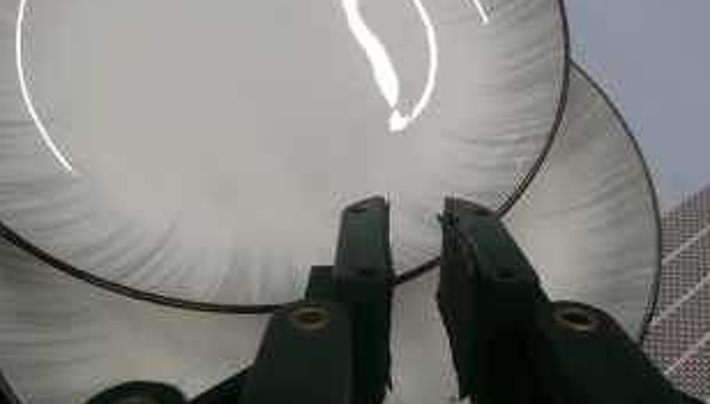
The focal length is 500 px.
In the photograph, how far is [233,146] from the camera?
16.7 cm

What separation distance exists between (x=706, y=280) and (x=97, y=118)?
20.4cm

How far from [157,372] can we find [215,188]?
5.9 cm

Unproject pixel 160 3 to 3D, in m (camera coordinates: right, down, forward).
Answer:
(-0.064, -0.065, 0.171)

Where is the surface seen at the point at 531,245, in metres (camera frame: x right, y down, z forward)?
(0.055, 0.014, 0.155)

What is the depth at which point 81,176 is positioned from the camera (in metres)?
0.148

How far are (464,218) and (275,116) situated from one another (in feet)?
0.313

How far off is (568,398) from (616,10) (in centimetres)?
25.4

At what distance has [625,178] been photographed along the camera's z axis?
14.2cm

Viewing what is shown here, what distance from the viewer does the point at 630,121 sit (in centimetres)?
20.6

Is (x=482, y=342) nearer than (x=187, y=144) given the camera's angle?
Yes

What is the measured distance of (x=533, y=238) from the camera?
0.509 feet

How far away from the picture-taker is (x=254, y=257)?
146 millimetres

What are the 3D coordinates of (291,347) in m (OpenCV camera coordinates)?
(-0.008, 0.019, 0.065)

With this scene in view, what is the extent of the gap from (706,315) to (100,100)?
20.5 centimetres

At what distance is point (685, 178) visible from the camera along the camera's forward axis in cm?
18.8

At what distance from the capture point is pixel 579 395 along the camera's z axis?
0.175 ft

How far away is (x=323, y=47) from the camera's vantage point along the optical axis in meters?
0.181

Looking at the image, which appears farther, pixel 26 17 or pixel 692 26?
pixel 692 26

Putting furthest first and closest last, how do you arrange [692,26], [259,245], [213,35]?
[692,26] > [213,35] > [259,245]

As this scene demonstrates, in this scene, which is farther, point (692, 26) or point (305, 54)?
point (692, 26)

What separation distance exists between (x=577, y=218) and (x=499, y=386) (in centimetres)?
9.0

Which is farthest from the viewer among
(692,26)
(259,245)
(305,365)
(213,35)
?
(692,26)
